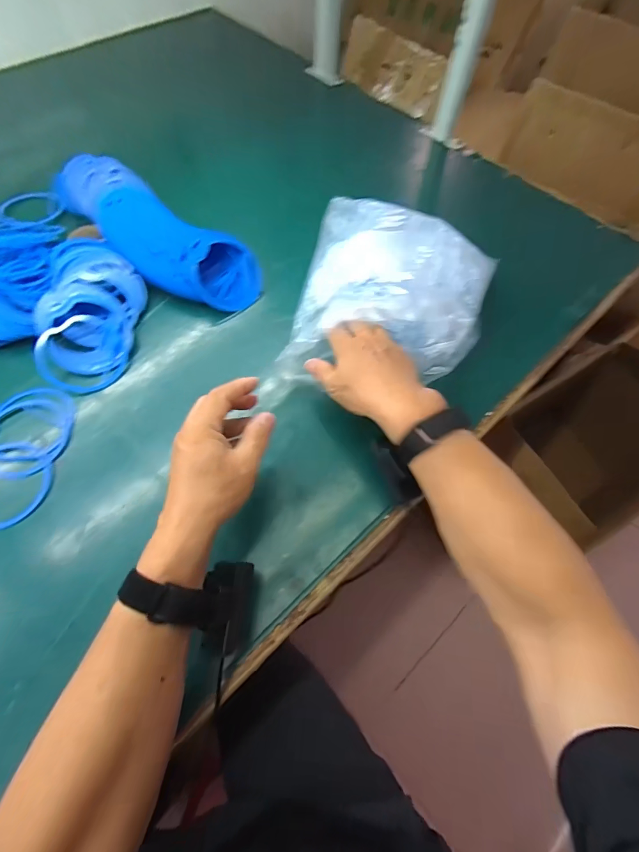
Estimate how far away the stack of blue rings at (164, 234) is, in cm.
54.9
